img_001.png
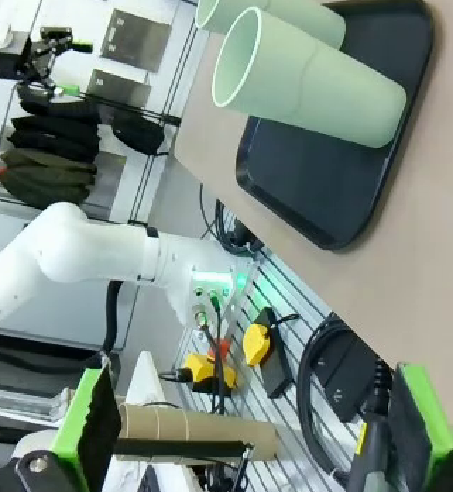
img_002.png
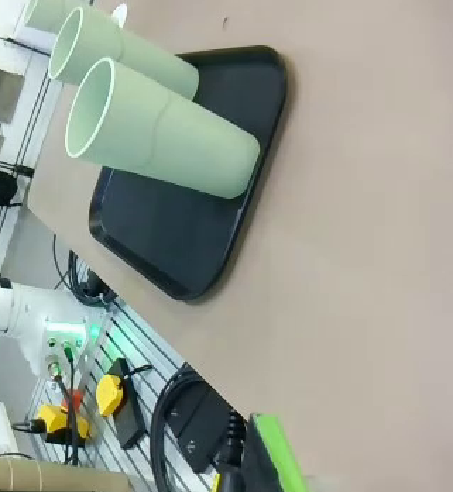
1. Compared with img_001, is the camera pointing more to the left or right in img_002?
Right
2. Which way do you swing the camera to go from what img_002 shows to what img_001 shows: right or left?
Left
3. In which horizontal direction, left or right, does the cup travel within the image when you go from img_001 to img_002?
Left
